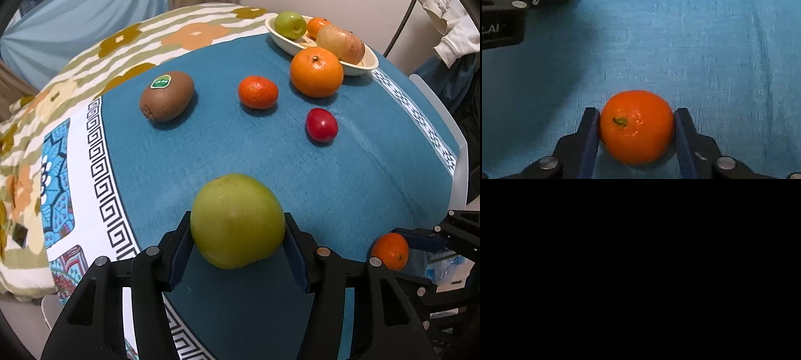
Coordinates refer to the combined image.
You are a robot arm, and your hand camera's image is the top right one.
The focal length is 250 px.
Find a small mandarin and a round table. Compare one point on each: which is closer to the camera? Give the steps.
Small mandarin: pixel (637, 127), depth: about 10.6 cm
Round table: pixel (757, 27), depth: about 14.1 cm
Comparison: 10.6 < 14.1
Closer: small mandarin
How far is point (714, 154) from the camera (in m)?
0.09
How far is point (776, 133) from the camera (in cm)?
11.5
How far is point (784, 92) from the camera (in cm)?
12.3
